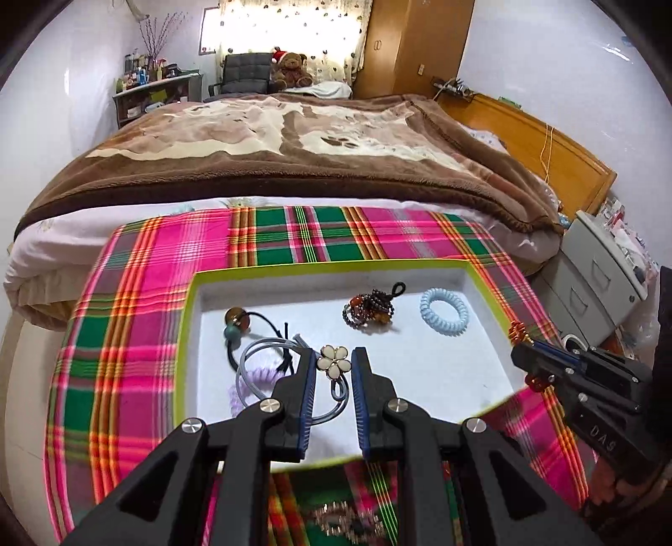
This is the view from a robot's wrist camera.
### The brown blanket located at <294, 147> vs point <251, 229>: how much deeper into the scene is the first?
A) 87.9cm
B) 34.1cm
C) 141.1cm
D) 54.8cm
B

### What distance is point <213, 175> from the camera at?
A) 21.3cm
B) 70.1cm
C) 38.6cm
C

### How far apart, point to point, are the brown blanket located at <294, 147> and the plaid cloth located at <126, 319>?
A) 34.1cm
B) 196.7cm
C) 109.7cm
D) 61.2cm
D

